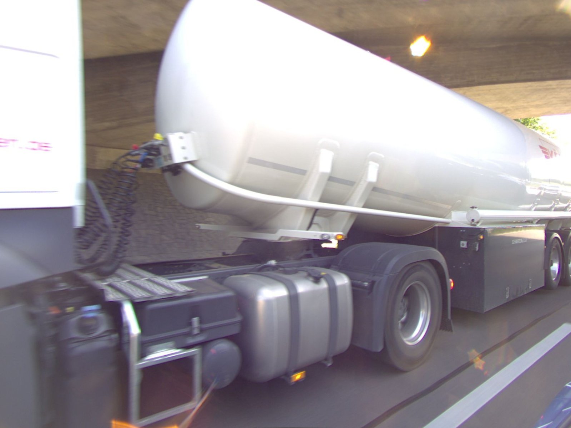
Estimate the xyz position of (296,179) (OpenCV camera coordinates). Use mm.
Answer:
(99, -295, 3191)

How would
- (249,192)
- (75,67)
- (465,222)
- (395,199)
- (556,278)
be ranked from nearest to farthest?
(75,67) < (249,192) < (395,199) < (465,222) < (556,278)

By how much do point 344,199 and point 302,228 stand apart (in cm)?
59

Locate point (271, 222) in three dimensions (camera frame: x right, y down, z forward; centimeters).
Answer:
(-17, 10, 433)

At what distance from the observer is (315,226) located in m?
3.70

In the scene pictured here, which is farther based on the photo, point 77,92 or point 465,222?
point 465,222

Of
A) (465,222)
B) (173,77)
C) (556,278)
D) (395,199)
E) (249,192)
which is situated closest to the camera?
(173,77)

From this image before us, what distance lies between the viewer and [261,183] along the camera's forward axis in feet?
10.0

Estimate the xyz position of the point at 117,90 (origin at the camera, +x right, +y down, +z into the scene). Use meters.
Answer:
(-0.84, -0.60, 1.79)

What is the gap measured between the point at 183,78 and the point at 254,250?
10.9ft

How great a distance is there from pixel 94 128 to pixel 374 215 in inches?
116

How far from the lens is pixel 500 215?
475cm

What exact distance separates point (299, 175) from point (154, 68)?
1564 mm

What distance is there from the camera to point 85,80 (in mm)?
1695

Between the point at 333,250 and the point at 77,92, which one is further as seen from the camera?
the point at 333,250

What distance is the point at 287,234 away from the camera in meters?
3.82

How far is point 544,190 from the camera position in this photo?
6.15m

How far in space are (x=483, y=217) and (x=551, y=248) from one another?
8.91 ft

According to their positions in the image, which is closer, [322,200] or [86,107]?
[86,107]

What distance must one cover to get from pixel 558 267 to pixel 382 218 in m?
4.86

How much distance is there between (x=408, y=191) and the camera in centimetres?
395

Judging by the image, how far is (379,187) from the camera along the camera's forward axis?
3733mm

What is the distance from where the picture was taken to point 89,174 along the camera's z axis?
1726mm
